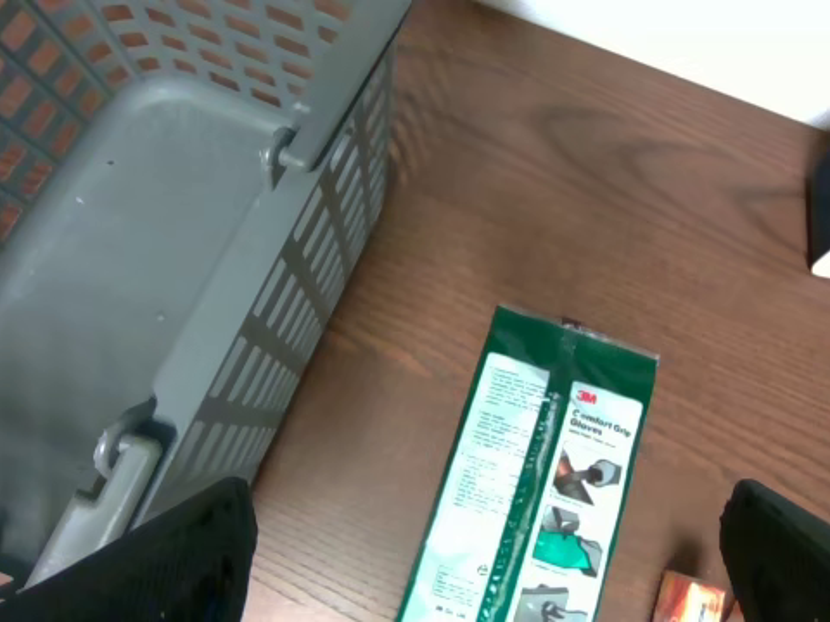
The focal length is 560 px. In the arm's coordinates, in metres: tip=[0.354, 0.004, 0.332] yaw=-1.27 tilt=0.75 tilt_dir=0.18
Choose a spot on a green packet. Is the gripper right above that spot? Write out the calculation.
Green packet: pixel (517, 546)
Where the gripper would land: (429, 481)
Offset right in the picture: about 0.065 m
Offset up in the picture: about -0.044 m
Picture right, in the arm's axes = (cos(yaw), sin(yaw)) = (cos(-1.27), sin(-1.27)) = (0.296, -0.955)
Picture up, in the arm's axes = (-sin(yaw), cos(yaw)) = (0.955, 0.296)
Move = offset right * picture right + offset up * picture up = 0.065 * (0.296, -0.955) + (-0.044) * (0.955, 0.296) = (-0.023, -0.075) m
Goal = tip + move = (0.354, 0.004) + (-0.023, -0.075) = (0.331, -0.071) m
Length of the move = sqrt((-0.023)^2 + (-0.075)^2) = 0.078 m
Lined up (within 0.02 m)? 0.078 >= 0.02, so no
